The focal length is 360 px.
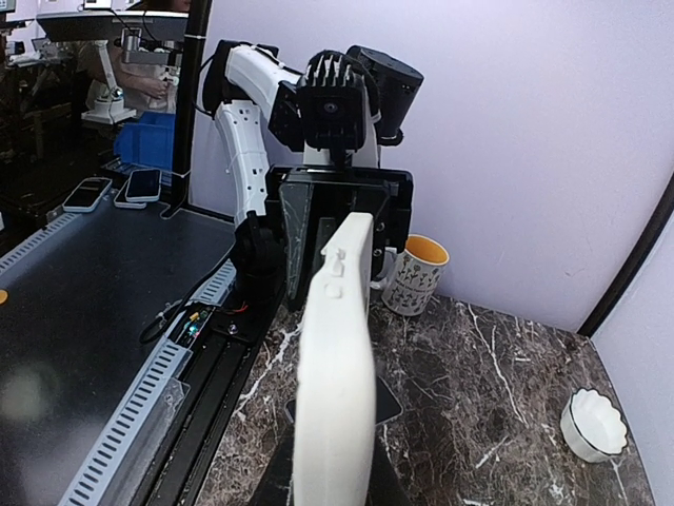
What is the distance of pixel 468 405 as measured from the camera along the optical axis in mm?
475

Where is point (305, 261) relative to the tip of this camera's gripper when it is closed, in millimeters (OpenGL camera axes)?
(-12, 47, -112)

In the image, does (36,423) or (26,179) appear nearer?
(36,423)

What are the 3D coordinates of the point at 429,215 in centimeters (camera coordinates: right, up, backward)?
(19.5, 7.3, -66.9)

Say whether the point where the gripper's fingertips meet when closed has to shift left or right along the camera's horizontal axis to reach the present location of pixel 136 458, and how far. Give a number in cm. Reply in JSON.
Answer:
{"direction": "left", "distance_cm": 20.4}

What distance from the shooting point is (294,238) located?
202mm

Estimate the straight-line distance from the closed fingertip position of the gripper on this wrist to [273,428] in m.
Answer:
0.337

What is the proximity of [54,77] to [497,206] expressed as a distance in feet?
12.305

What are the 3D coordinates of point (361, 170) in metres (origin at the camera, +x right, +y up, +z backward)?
(0.023, 0.056, -0.238)

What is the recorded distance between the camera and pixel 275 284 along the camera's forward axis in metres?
0.587

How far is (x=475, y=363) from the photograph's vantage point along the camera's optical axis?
55.3cm

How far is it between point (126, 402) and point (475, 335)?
22.40 inches

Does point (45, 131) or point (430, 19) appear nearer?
point (430, 19)

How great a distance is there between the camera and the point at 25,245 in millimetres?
504

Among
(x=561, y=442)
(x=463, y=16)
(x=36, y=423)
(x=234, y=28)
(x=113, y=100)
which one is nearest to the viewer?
(x=36, y=423)

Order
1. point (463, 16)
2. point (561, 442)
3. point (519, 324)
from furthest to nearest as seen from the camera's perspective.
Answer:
point (519, 324) → point (463, 16) → point (561, 442)

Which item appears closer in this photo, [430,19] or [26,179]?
[430,19]

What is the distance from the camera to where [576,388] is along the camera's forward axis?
1.777ft

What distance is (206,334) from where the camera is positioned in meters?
0.478

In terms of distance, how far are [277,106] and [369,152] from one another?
15.6 cm

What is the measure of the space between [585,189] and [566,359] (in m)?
0.346

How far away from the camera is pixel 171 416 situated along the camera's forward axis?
0.360 metres

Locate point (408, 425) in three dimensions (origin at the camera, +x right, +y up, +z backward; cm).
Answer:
(10.6, -22.4, -43.0)

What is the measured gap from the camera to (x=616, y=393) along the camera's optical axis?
1.851 feet

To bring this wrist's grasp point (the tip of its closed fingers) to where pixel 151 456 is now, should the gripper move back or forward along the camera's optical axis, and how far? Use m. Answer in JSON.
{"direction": "forward", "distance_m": 0.219}

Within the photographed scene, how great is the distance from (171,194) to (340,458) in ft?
2.514

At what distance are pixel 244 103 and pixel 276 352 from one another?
36.7cm
